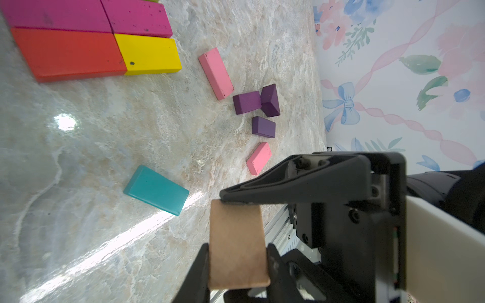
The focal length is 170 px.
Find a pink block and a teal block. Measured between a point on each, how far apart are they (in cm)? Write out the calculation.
Pink block: pixel (211, 60), depth ~ 23.0 cm
Teal block: pixel (149, 187), depth ~ 17.2 cm
Difference in the image plane ~ 16.0 cm
Depth difference = 23.0 - 17.2 = 5.8 cm
Distance = sqrt(difference in the image plane**2 + depth difference**2) = sqrt(16.0**2 + 5.8**2) = 17.0 cm
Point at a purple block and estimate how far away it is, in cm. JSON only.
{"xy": [270, 104], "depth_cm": 32.2}
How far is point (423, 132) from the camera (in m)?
0.515
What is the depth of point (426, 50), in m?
0.463
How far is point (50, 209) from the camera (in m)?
0.133
